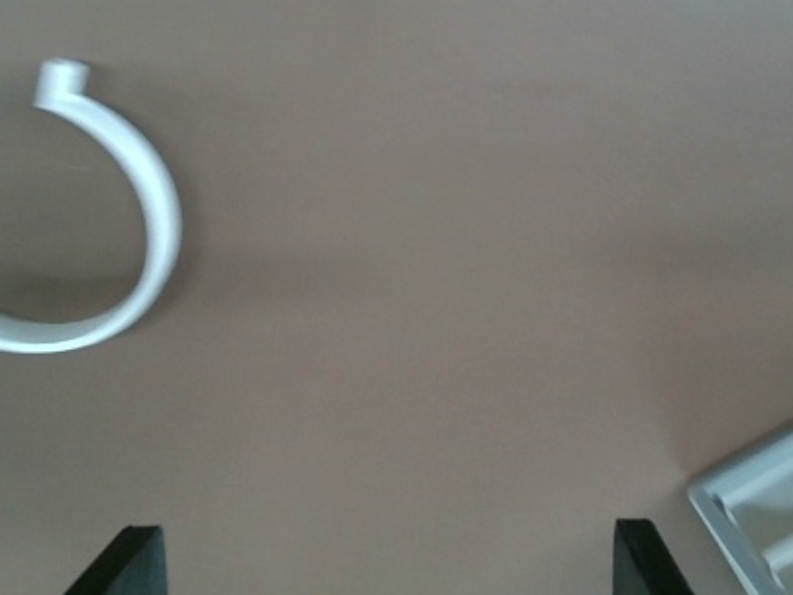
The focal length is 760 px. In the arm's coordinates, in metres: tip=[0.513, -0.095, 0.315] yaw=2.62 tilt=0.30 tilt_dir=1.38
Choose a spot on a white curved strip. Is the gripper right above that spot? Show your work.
White curved strip: at (63, 77)
Going straight down, the gripper lands at: (369, 165)
Error right in the picture ≈ -0.164 m
Error up in the picture ≈ 0.061 m
Picture right, in the arm's axes = (cos(yaw), sin(yaw)) = (cos(2.62), sin(2.62)) = (-0.867, 0.498)
Picture up, in the arm's axes = (-sin(yaw), cos(yaw)) = (-0.498, -0.867)
Move = error right × picture right + error up × picture up = -0.164 × (-0.867, 0.498) + 0.061 × (-0.498, -0.867) = (0.112, -0.135) m
Goal = tip + move = (0.513, -0.095) + (0.112, -0.135) = (0.625, -0.230) m
Distance to move = √(0.112² + (-0.135)²) = 0.175 m
Lined up (within 0.02 m)? 0.175 ≥ 0.02, so no
